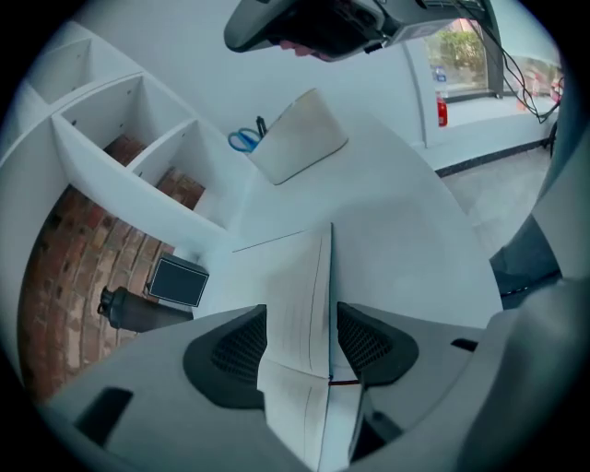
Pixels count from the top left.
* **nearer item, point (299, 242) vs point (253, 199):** point (299, 242)
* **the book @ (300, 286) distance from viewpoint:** 14.6 centimeters
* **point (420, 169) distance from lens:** 11.5 centimeters
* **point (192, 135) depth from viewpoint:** 29.8 centimeters
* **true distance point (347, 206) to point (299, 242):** 7.2 centimeters
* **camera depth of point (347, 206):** 15.5 centimeters
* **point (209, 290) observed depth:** 26.0 centimeters
